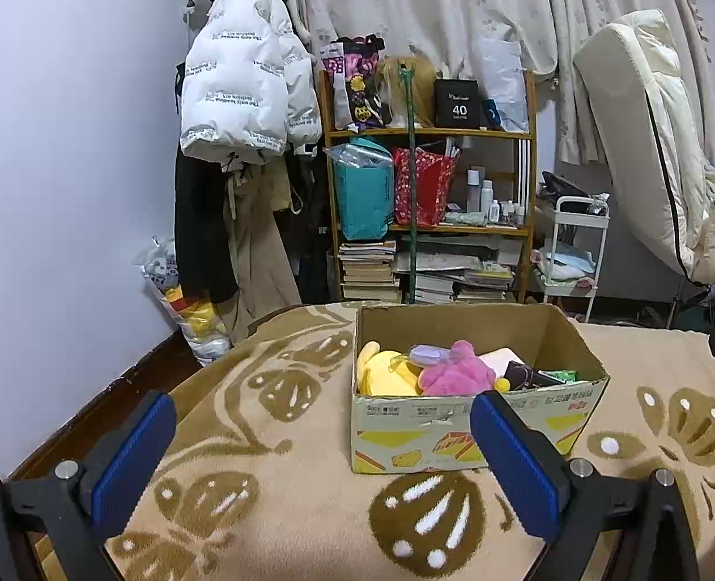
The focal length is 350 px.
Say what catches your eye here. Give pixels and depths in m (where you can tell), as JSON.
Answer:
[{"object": "cream recliner chair", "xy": [669, 161]}, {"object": "pink plush", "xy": [454, 374], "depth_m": 0.298}, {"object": "white puffer jacket", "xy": [244, 93], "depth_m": 0.726}, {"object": "open cardboard box", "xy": [471, 433]}, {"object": "shelf", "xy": [480, 230], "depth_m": 1.111}, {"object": "yellow plush", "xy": [383, 371], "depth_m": 0.308}]

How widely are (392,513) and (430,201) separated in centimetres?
99.0

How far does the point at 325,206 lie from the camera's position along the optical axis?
126.5 cm

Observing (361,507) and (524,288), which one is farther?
(524,288)

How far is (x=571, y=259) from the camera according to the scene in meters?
1.006

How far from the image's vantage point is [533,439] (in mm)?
78

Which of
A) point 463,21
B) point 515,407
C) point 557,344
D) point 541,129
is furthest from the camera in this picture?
point 541,129

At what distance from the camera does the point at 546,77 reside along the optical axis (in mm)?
985

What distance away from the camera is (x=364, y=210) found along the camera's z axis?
1.105m

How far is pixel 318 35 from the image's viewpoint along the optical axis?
3.479 ft

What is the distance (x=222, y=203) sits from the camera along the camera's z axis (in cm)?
99.4

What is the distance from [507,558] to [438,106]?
1.146 m

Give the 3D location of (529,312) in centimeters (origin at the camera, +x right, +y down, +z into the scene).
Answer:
(20.9, 2.6, 38.6)

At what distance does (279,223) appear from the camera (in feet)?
3.945

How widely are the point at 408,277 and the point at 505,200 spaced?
1.545ft

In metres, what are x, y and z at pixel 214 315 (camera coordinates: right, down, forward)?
(-0.484, 0.084, 1.115)

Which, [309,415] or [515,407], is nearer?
[515,407]

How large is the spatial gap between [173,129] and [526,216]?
1322 mm
